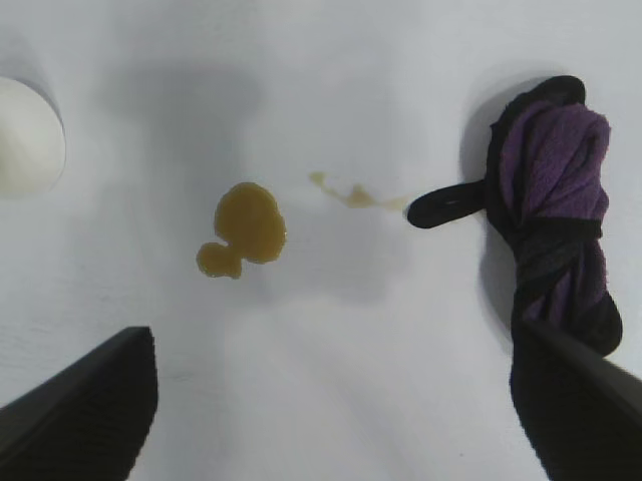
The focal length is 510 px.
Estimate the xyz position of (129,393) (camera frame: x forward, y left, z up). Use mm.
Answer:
(108, 40, -34)

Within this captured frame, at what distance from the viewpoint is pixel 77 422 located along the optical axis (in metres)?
0.09

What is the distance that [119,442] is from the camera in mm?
106

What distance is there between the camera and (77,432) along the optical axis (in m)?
0.09

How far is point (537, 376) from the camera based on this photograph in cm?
11.0

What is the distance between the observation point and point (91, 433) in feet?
0.30

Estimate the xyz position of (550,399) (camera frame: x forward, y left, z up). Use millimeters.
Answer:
(105, -46, -35)

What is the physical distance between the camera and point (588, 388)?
91 millimetres

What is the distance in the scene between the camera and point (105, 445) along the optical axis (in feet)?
0.32

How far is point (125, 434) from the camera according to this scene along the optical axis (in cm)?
10.8

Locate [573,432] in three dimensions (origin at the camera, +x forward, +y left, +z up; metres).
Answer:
(0.097, -0.047, -0.038)

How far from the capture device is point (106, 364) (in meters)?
0.10
